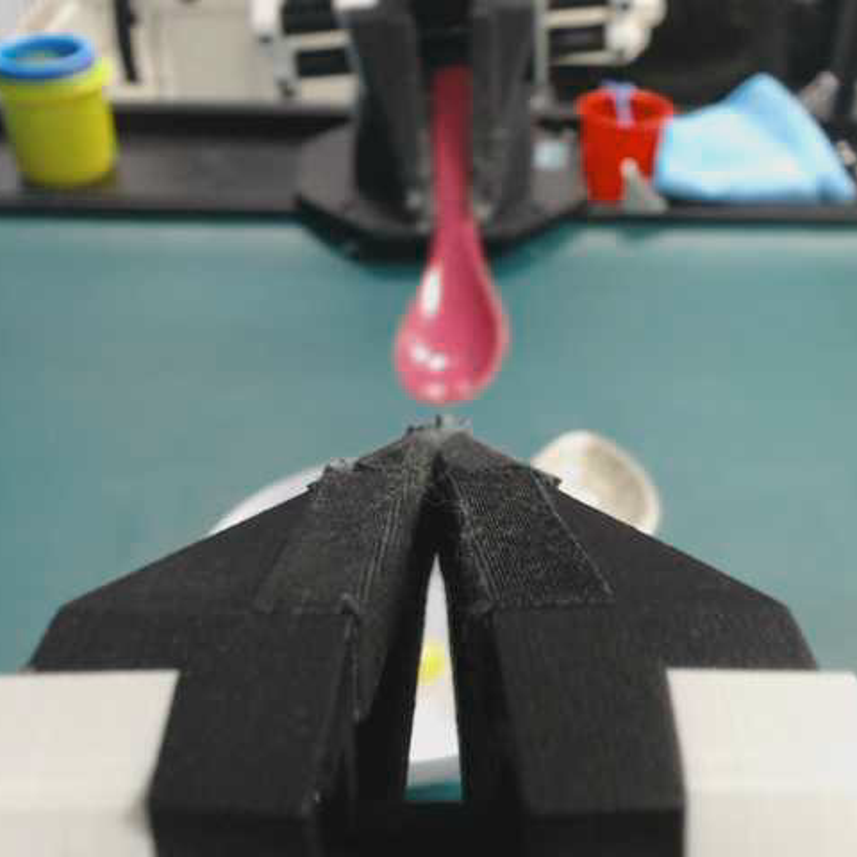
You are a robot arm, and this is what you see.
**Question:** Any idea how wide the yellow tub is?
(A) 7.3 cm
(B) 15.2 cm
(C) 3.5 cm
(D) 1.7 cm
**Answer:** (A)

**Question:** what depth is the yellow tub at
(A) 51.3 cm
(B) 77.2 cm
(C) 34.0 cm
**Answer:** (B)

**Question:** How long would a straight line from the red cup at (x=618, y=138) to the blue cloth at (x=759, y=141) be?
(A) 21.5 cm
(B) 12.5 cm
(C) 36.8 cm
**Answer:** (B)

